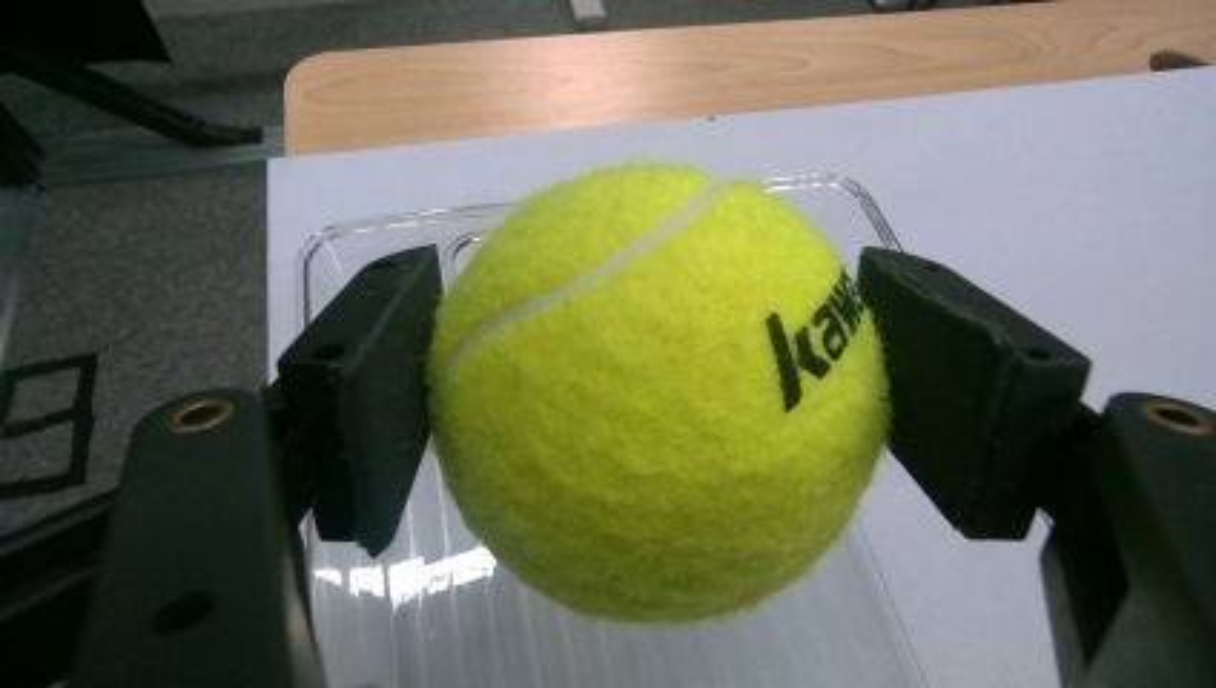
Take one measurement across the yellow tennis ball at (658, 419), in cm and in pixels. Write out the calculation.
Actual span ~ 5.2 cm
Edge pixels: (658, 164), (658, 620)
Apparent span = 620 - 164 = 456 px
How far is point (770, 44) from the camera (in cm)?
38.1
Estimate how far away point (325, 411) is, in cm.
7.3
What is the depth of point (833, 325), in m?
0.065
